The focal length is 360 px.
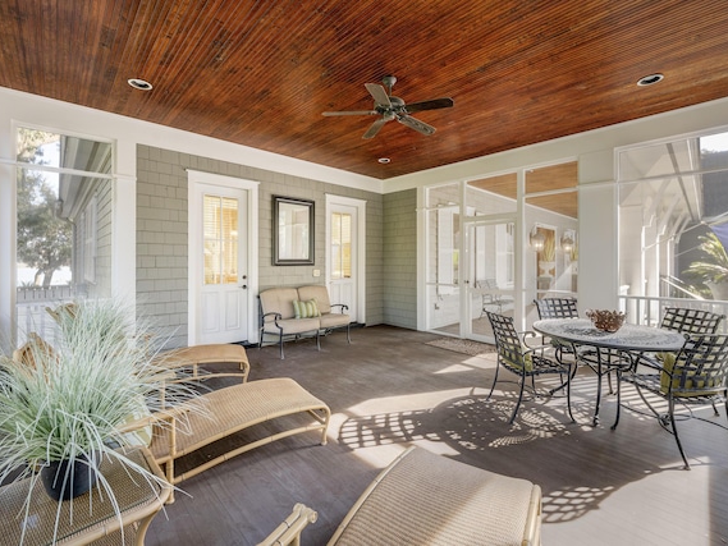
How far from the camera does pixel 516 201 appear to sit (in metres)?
5.58

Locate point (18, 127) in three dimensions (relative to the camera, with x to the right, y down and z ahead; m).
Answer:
(-3.72, -1.57, 3.98)

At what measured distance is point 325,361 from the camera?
494cm

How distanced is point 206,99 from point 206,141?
4.42 feet

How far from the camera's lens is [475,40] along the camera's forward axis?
9.27 feet

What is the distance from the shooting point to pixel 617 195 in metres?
4.51

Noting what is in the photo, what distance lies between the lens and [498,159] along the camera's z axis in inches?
225

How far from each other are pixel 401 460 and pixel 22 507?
1516 mm

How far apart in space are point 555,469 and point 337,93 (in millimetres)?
3817

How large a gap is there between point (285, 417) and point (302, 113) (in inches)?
132

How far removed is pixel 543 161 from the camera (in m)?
5.17

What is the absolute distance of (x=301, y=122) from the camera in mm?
4552

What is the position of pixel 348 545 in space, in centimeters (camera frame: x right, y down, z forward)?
(-5, 101, 133)

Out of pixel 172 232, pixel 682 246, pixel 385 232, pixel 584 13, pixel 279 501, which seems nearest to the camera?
pixel 279 501

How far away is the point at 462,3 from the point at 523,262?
3.95m

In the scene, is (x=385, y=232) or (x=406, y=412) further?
(x=385, y=232)

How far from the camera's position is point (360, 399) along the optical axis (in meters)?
3.57

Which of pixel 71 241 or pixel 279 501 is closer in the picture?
pixel 279 501

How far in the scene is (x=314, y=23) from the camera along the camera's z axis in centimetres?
269

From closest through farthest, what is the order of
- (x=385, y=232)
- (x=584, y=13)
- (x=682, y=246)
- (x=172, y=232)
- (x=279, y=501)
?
(x=279, y=501) → (x=584, y=13) → (x=682, y=246) → (x=172, y=232) → (x=385, y=232)

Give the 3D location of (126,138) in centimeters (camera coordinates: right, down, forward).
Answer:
(-295, -167, 455)

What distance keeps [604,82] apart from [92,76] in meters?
4.92
